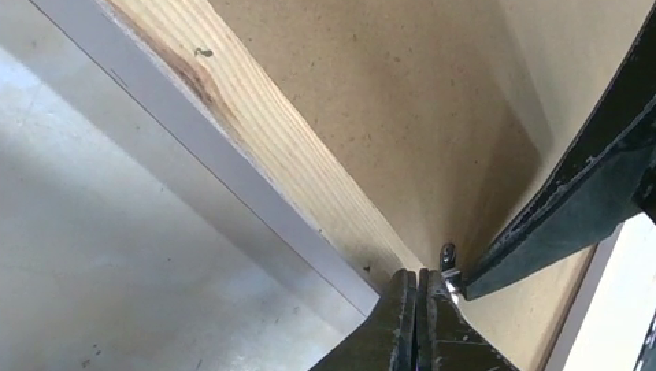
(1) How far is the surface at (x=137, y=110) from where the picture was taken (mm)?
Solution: 123
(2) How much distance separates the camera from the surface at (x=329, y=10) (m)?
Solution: 0.142
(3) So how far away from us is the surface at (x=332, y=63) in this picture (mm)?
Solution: 145
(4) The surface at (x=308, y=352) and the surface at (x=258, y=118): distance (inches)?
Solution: 2.9
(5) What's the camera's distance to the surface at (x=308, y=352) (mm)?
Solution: 163
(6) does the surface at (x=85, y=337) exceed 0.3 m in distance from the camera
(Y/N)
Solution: N
